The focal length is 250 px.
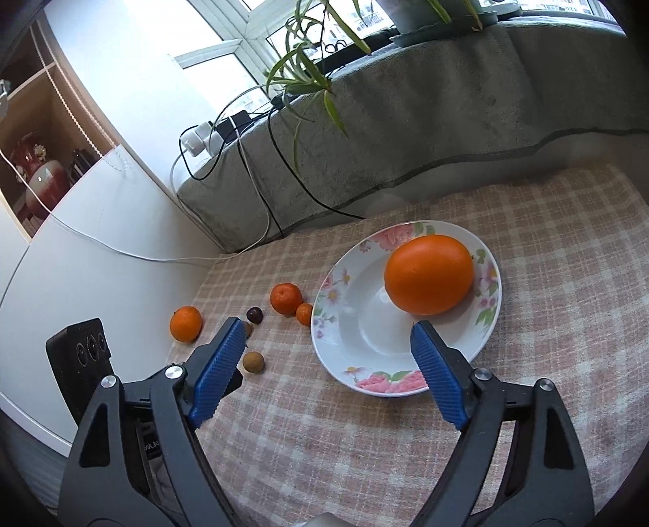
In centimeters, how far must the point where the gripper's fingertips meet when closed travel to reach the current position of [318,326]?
11.4

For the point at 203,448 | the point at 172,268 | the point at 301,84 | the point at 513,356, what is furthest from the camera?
the point at 172,268

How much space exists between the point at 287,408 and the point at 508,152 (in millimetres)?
360

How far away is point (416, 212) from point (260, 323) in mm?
267

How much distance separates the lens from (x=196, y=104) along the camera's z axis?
0.56 m

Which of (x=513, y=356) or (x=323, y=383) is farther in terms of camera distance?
(x=323, y=383)

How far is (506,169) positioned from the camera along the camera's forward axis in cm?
24.5

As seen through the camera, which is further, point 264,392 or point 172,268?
point 172,268

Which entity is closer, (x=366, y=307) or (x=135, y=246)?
(x=366, y=307)

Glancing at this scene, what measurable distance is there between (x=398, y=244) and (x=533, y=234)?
0.500 feet

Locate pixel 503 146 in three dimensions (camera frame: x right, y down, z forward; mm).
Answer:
(191, -119, 201)

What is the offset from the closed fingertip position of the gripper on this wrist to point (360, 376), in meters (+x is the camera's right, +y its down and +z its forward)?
(0.026, 0.060, 0.052)

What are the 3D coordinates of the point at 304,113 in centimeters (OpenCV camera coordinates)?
(-2.8, -18.4, 28.4)

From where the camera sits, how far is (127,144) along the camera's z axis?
393 mm

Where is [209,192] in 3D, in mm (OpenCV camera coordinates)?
(-231, -126, 445)

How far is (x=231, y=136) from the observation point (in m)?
0.35

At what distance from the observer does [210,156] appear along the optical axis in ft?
1.30

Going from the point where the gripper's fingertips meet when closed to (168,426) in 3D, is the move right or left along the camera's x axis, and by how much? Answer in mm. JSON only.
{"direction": "left", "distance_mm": 43}

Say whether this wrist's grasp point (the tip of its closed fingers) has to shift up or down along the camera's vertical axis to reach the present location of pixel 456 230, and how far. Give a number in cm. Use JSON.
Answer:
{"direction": "up", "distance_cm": 6.1}

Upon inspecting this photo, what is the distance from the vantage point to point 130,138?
39.7cm

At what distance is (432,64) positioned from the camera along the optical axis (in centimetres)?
19.1

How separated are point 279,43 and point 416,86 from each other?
98.6cm

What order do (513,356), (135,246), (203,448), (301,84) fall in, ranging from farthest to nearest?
(135,246)
(203,448)
(301,84)
(513,356)

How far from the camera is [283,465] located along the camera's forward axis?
173 mm

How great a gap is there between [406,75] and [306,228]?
1.004 ft

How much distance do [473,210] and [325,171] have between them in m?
0.21

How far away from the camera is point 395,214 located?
1.104 ft
